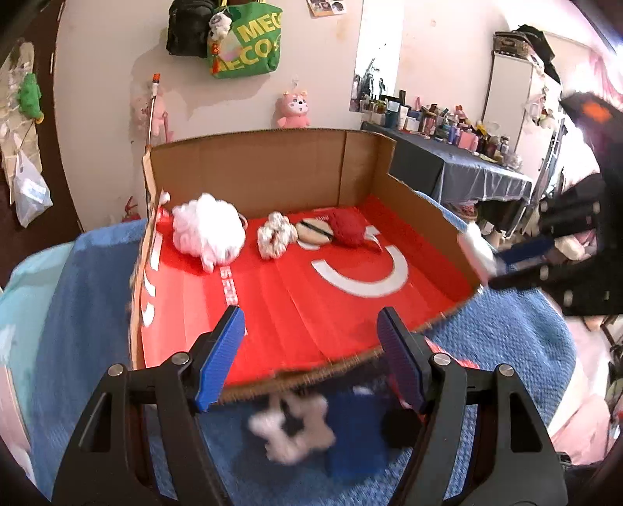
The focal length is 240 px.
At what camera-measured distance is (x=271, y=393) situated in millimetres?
165

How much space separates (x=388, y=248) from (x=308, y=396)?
9.34 inches

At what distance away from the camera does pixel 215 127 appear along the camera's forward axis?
1.028 metres

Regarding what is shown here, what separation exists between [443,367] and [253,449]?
0.155 meters

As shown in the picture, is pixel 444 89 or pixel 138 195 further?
pixel 444 89

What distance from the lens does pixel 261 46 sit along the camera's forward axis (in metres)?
0.737

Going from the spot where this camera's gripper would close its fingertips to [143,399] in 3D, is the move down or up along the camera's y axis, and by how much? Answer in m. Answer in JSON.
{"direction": "down", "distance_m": 0.018}

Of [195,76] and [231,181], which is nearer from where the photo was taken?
[231,181]

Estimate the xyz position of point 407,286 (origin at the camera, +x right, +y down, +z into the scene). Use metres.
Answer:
(0.121, 0.047, 0.279)

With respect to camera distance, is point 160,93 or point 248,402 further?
point 160,93

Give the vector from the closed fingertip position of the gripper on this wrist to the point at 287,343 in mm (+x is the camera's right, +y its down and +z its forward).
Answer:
(-19, 52, 77)

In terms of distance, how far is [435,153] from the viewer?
84.6 centimetres

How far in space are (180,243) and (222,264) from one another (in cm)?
5.8

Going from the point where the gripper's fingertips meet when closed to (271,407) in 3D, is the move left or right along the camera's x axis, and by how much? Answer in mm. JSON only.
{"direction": "left", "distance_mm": 29}

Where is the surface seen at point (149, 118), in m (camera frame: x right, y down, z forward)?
(-0.722, -0.589, 0.793)

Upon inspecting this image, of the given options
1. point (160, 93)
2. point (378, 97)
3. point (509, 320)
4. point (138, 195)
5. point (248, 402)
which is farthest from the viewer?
point (378, 97)

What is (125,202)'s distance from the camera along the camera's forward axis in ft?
3.494

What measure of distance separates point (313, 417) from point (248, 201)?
0.287 metres

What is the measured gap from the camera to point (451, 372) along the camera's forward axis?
62 millimetres

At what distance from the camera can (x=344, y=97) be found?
1.140 metres

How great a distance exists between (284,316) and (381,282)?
125mm

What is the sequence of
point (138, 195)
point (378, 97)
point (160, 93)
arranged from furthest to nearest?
point (378, 97) → point (138, 195) → point (160, 93)

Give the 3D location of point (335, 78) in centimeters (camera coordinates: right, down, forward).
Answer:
(14.3, -91.2, 105.5)

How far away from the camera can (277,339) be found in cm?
20.9

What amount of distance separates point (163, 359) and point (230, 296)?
10.4 cm

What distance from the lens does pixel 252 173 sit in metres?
0.314

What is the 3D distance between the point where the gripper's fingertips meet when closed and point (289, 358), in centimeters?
9.0
